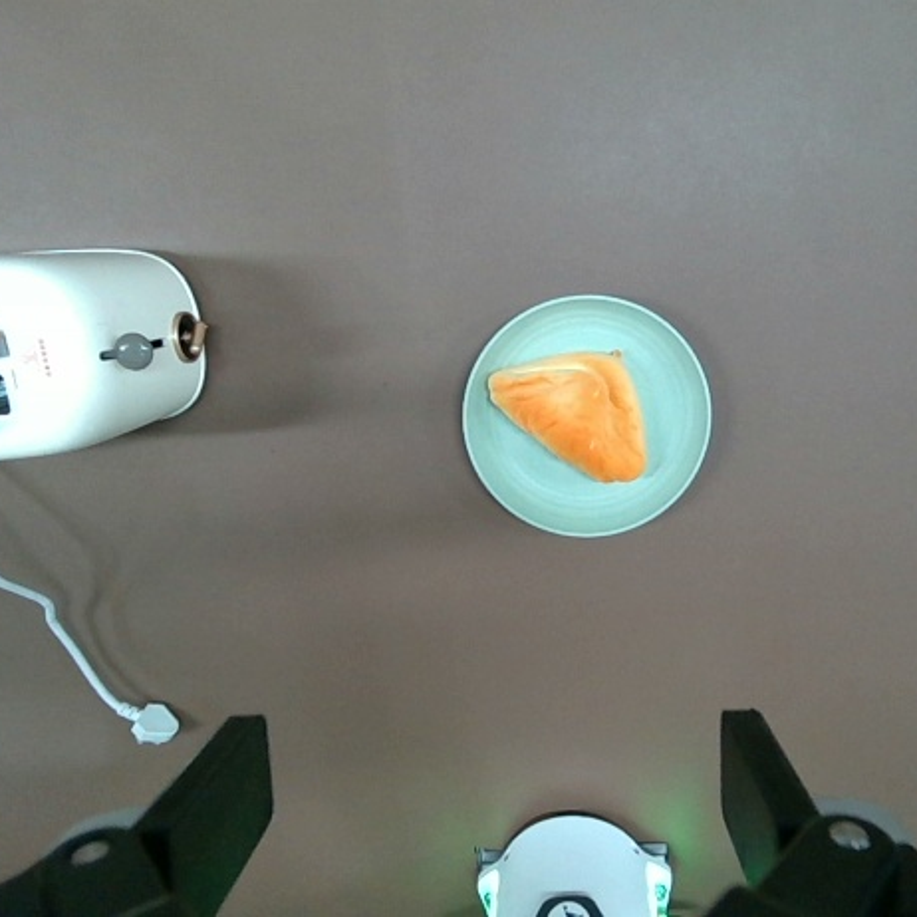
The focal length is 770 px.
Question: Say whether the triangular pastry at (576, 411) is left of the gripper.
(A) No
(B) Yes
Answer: A

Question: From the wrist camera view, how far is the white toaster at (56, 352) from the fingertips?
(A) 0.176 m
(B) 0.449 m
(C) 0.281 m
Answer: B

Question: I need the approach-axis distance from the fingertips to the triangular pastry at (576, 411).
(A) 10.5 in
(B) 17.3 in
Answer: B

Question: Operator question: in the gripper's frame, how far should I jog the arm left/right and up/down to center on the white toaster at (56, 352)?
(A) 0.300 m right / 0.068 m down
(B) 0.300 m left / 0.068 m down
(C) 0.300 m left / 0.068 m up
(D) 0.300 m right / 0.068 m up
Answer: C

